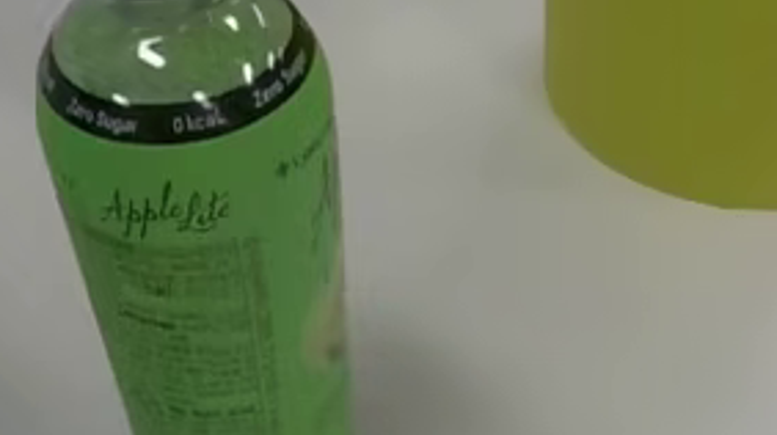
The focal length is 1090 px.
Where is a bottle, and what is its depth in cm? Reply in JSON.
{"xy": [185, 136], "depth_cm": 20.4}
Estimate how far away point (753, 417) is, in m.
0.348
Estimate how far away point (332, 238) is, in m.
0.249
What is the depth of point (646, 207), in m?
0.416
